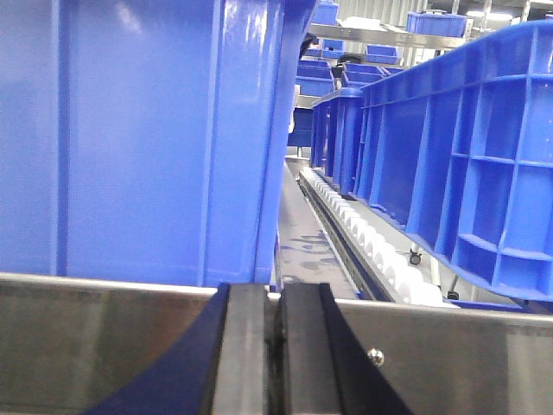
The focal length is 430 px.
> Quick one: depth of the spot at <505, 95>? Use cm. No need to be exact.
Approx. 27 cm
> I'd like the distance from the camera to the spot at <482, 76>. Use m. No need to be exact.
Approx. 0.29 m
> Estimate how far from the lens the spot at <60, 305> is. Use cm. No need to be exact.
Approx. 21 cm
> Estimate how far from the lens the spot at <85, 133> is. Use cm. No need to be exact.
Approx. 21 cm
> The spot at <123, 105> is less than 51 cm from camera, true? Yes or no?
Yes
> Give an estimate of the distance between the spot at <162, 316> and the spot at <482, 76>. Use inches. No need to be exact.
Approx. 10 in
